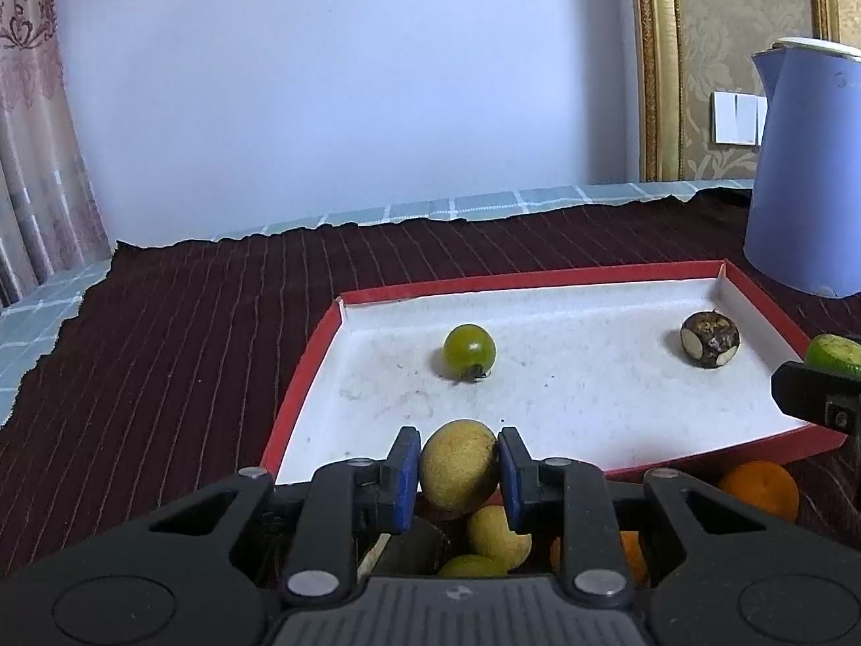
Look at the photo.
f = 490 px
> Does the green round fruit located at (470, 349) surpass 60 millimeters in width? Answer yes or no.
no
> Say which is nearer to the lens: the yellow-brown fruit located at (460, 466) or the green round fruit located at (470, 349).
the yellow-brown fruit
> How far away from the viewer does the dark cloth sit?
roughly 371 millimeters
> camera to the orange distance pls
roughly 178 millimeters
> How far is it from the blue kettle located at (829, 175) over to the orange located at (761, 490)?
roughly 308 millimeters
